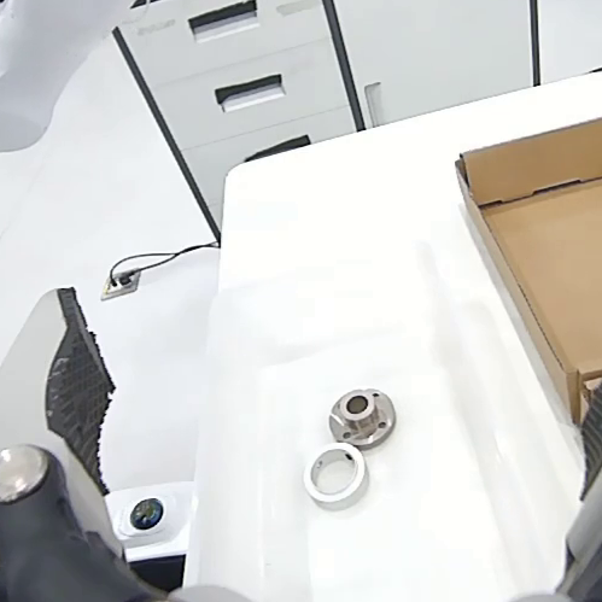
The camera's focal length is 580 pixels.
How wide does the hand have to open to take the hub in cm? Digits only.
5.1
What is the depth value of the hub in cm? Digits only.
48.4
